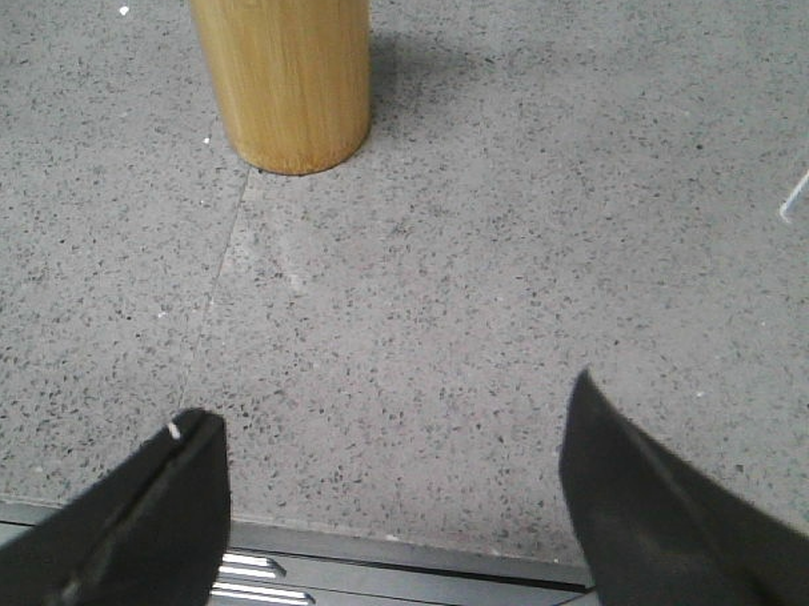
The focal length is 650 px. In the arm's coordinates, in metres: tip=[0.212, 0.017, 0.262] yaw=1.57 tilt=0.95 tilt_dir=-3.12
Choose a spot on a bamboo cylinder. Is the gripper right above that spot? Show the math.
Bamboo cylinder: pixel (288, 63)
Where the gripper would land: (408, 586)
Offset right in the picture ≈ -0.044 m
Offset up in the picture ≈ 0.195 m
Picture right, in the arm's axes = (cos(yaw), sin(yaw)) = (cos(1.57), sin(1.57)) = (0.001, 1.000)
Picture up, in the arm's axes = (-sin(yaw), cos(yaw)) = (-1.000, 0.001)
Move = offset right × picture right + offset up × picture up = -0.044 × (0.001, 1.000) + 0.195 × (-1.000, 0.001) = (-0.195, -0.044) m
New position = tip + move = (0.212, 0.017) + (-0.195, -0.044) = (0.017, -0.027) m
Length of the move = √((-0.195)² + (-0.044)²) = 0.200 m
Lined up (within 0.02 m)? 0.200 ≥ 0.02, so no
